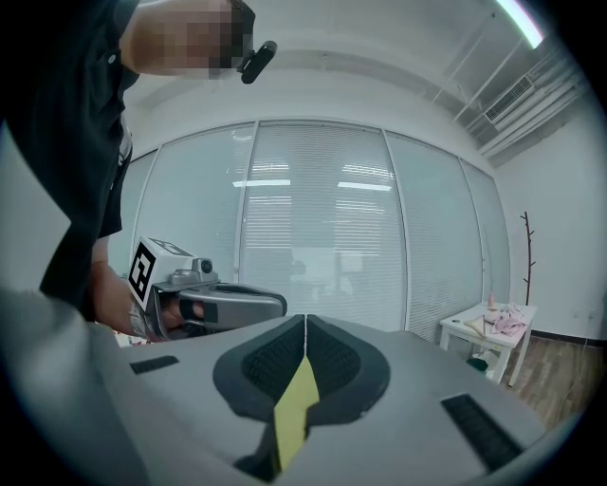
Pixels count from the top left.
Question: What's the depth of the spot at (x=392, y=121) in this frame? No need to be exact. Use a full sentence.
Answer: The depth of the spot at (x=392, y=121) is 1.02 m.

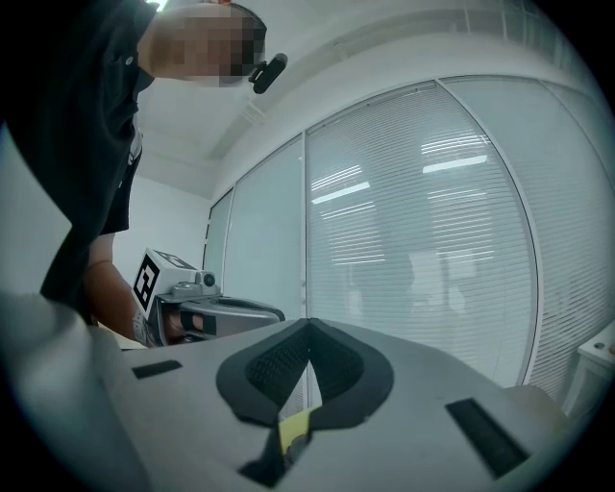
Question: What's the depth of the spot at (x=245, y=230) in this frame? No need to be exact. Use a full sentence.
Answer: The depth of the spot at (x=245, y=230) is 1.28 m.

